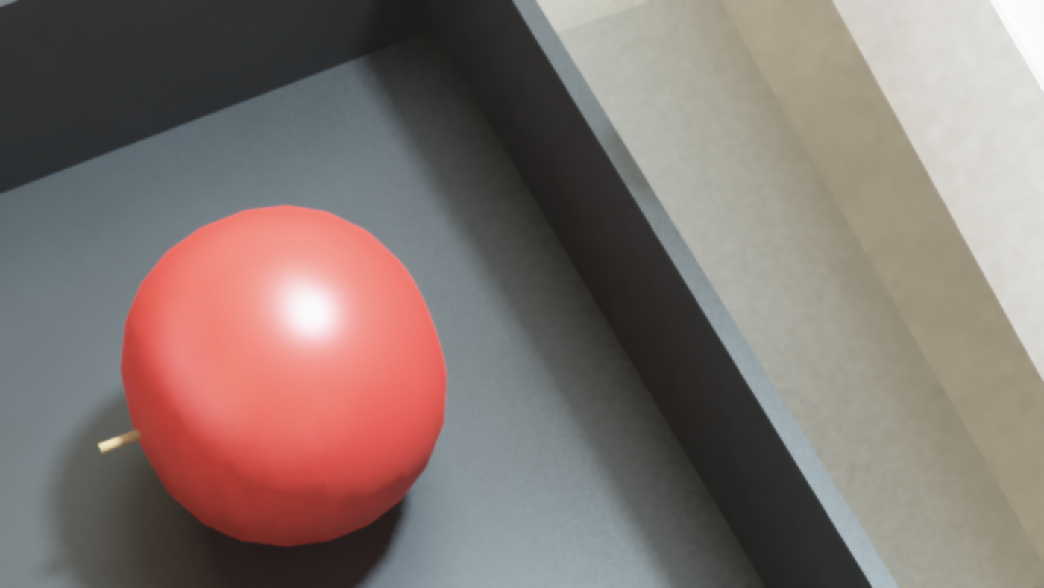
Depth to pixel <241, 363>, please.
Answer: 99 centimeters
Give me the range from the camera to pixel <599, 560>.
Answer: 104 centimeters
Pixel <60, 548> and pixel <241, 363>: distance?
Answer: 9 centimeters
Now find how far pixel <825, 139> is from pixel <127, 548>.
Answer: 22 centimeters
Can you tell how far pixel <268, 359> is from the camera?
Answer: 99 centimeters
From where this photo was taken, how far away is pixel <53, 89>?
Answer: 109 centimeters
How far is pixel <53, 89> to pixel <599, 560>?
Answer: 19 centimeters
